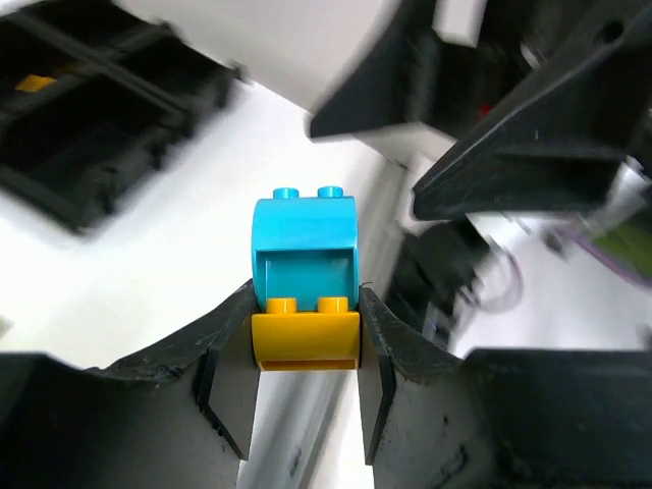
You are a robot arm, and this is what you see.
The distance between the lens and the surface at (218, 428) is 86 millimetres.
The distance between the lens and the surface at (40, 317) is 379 millimetres.
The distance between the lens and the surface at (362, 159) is 679 millimetres.
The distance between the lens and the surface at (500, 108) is 134 millimetres.
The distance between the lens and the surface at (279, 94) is 697 millimetres.
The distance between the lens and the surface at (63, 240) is 426 millimetres.
